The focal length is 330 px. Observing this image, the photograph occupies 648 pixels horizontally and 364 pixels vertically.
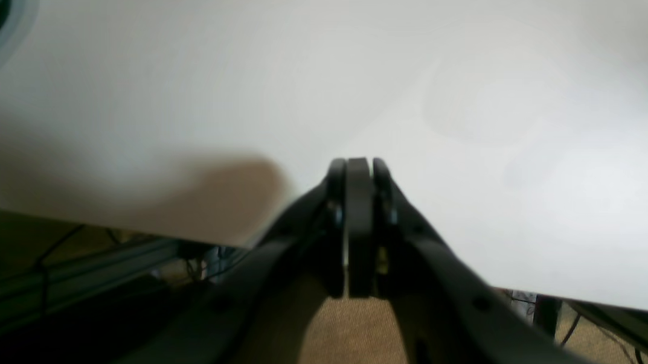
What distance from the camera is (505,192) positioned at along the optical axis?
0.477 feet

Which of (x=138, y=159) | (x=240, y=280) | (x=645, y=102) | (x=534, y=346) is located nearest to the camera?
(x=534, y=346)

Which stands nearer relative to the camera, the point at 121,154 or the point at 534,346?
the point at 534,346

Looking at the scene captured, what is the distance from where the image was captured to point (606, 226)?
0.450 ft

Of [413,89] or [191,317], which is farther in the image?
[413,89]

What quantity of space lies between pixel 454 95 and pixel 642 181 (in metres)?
0.094

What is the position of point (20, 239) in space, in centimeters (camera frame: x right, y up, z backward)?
(-90.2, -17.3, -104.9)

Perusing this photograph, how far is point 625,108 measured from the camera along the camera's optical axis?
5.32 inches

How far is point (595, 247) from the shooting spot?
13.8 centimetres

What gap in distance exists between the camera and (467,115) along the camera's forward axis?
148 mm

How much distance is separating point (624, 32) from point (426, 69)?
0.088 metres

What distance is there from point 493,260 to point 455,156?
0.053m

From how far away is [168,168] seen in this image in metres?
0.180

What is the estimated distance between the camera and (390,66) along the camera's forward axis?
0.509ft

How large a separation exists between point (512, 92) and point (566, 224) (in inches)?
2.61

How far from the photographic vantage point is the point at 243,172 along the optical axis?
6.72 inches

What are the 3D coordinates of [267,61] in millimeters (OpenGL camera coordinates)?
(-27, 59, -168)

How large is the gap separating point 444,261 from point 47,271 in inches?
21.76

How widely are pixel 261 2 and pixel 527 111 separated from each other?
13.8 centimetres

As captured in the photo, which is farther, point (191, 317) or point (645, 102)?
point (645, 102)

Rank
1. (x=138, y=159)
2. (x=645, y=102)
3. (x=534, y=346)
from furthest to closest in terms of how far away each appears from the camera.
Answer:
(x=138, y=159)
(x=645, y=102)
(x=534, y=346)

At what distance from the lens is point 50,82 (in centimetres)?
19.5

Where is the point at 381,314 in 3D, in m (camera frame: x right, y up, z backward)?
(0.172, -0.393, -0.939)
